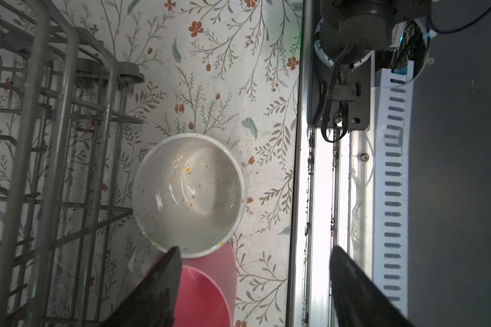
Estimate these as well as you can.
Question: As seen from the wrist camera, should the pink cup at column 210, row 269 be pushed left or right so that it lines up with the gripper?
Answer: right

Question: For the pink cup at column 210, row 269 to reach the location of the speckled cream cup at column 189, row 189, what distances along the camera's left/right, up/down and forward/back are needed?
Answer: left by 4.3cm, up by 3.6cm, forward by 8.8cm

